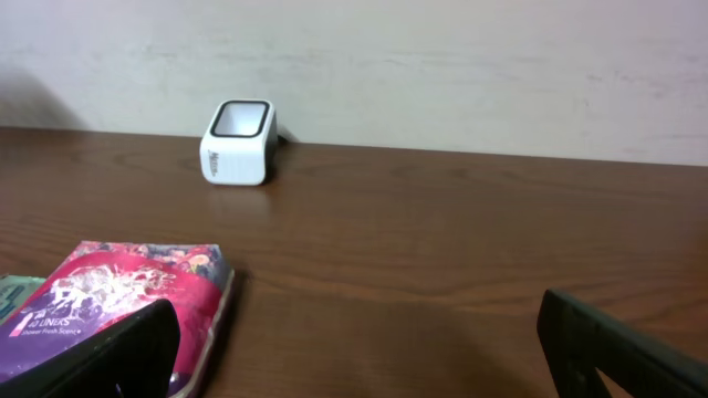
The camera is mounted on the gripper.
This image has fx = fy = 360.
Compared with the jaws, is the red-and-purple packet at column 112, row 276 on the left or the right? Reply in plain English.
Left, judging by the image.

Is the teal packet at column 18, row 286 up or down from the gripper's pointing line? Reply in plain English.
It's down in the gripper's frame.

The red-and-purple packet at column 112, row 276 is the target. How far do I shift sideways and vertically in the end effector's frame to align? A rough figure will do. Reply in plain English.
It's 171 millimeters left and 86 millimeters down.

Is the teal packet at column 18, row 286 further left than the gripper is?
Yes.

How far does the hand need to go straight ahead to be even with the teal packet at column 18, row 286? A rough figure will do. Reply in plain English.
I'd say 152 millimeters.

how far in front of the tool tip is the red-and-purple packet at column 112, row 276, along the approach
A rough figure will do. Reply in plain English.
135 millimeters in the pointing direction.

